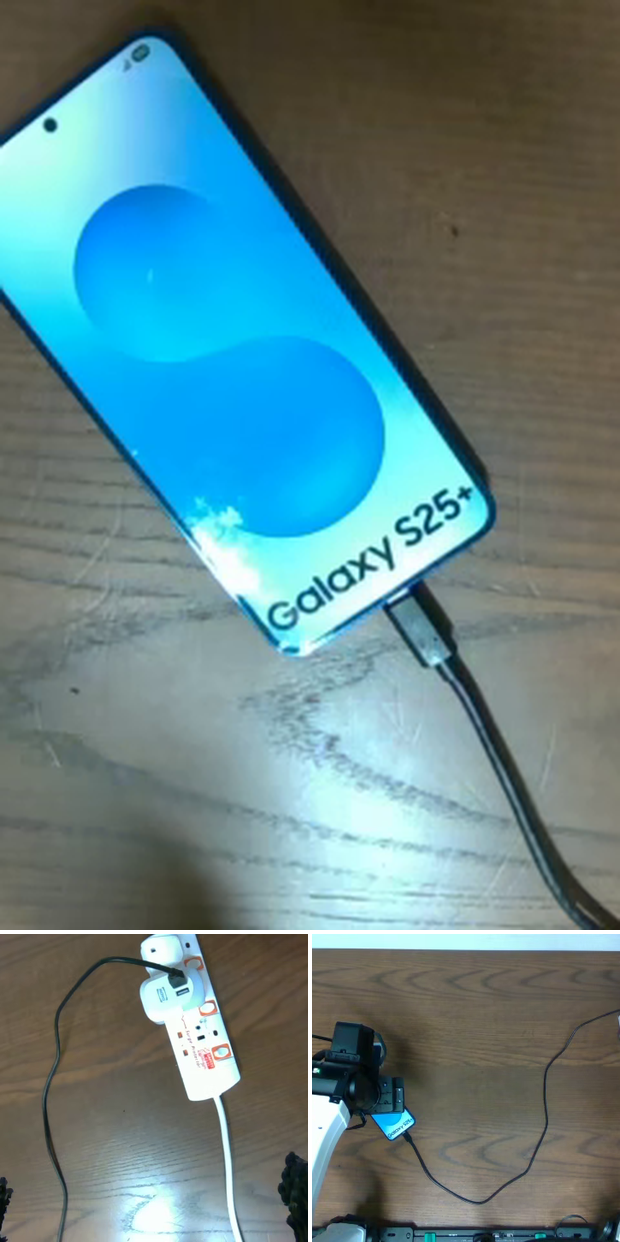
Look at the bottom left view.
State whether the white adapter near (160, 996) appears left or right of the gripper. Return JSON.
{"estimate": "right"}
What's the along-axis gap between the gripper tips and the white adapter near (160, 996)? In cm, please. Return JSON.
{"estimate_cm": 24.2}
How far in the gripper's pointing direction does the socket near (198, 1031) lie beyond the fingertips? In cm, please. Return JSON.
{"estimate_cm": 25.2}
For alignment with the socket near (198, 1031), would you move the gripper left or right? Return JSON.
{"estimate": "right"}
